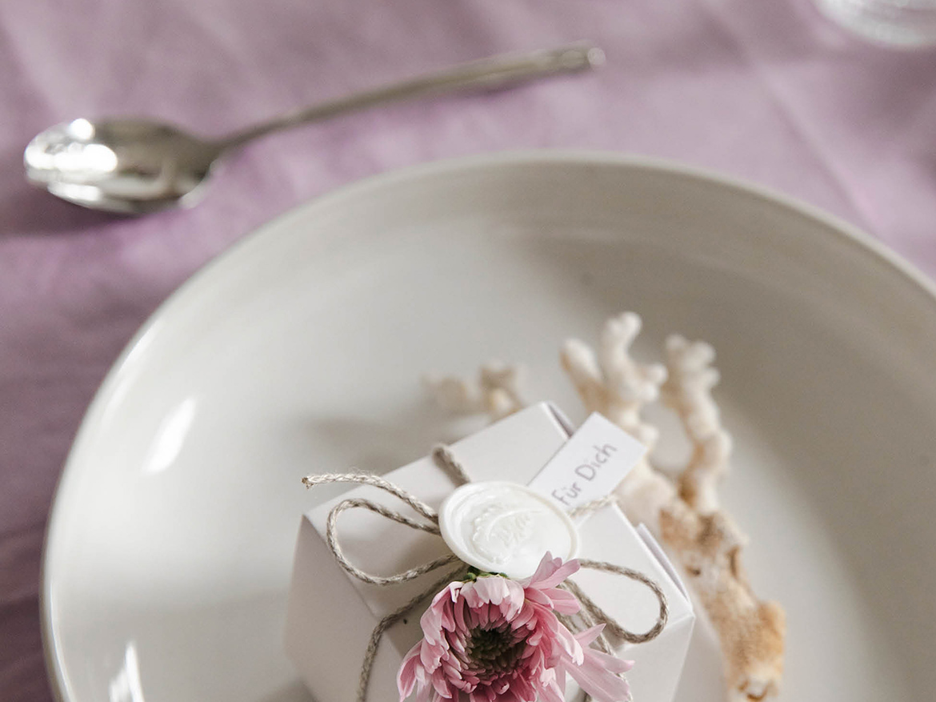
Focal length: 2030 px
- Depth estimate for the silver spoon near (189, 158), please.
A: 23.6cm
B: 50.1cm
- B
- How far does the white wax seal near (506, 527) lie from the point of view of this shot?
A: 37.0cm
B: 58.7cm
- A
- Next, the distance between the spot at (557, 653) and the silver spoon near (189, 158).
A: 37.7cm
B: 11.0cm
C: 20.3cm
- C
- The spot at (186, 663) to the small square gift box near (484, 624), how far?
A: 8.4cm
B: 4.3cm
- A
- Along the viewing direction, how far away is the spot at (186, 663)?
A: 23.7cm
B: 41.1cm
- B
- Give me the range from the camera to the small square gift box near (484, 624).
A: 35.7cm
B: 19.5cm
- A
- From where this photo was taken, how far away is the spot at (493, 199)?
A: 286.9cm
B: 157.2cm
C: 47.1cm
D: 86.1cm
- C
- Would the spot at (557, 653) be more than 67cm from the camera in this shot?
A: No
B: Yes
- A
